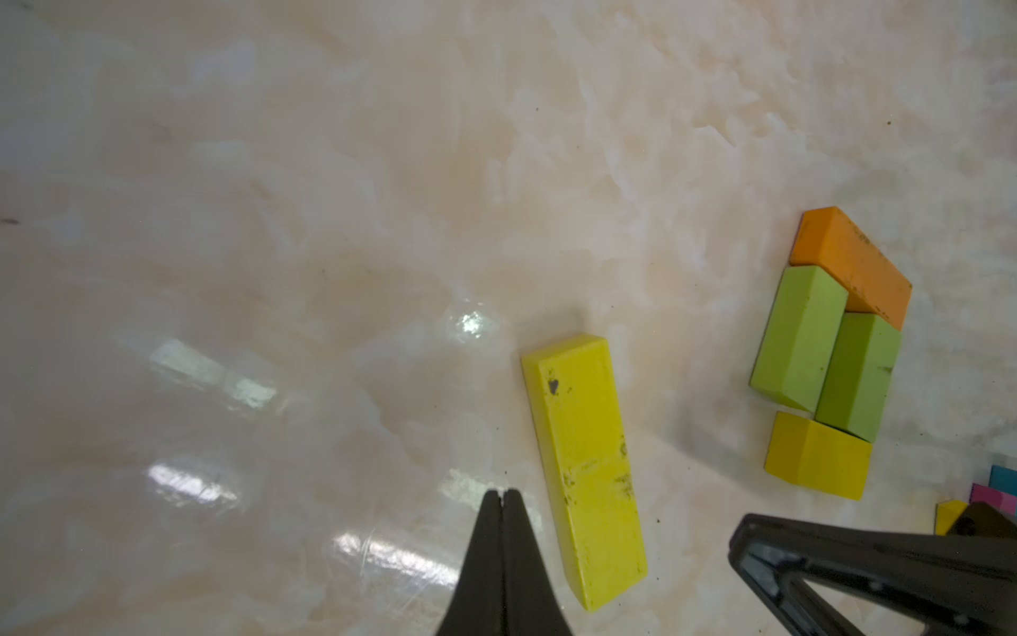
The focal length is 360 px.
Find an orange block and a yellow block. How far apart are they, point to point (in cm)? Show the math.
Orange block: at (831, 244), depth ≈ 17.1 cm
Yellow block: at (817, 458), depth ≈ 17.3 cm
Offset across the image ≈ 9.7 cm
Depth offset = 17.3 − 17.1 = 0.2 cm
Straight-line distance = √(offset across the image² + depth offset²) = √(9.7² + 0.2²) = 9.7 cm
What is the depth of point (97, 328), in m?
0.09
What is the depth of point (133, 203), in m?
0.09
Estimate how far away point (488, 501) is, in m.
0.09
